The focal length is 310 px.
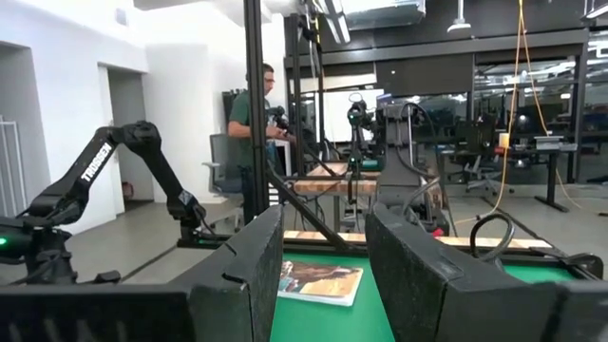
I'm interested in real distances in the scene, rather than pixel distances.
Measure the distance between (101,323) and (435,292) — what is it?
0.057m

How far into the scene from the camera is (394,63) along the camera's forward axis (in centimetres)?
458.1

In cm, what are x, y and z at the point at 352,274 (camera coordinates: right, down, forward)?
(11.5, 24.0, 70.9)

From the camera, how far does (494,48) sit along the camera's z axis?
4175mm

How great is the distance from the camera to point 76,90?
3.607 meters

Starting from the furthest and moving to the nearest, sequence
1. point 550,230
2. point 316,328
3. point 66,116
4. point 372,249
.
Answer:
point 66,116 → point 550,230 → point 316,328 → point 372,249

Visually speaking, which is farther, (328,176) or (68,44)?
(68,44)

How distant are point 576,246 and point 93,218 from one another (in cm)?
529.7

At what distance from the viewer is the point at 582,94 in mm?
3953

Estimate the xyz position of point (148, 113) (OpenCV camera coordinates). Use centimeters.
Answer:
(-231.2, -84.0, 458.9)

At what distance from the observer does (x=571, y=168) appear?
4099mm

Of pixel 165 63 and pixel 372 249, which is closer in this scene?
pixel 372 249

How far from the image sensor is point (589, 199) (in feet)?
12.323

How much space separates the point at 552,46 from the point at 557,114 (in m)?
0.895

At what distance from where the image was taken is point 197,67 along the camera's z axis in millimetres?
4429

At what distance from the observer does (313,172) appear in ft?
7.641

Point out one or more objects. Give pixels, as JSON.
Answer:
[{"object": "person", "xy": [238, 115]}]

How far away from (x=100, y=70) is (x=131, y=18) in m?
1.021
